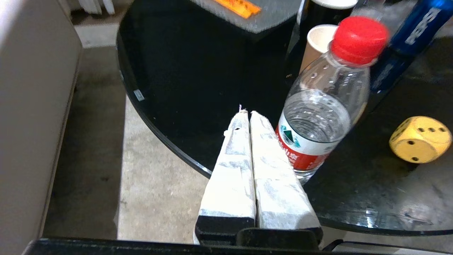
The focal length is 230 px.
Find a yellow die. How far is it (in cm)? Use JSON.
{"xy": [420, 138], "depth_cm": 30.0}
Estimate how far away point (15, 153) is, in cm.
46.5
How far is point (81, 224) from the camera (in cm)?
66.9
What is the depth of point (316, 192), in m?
0.302
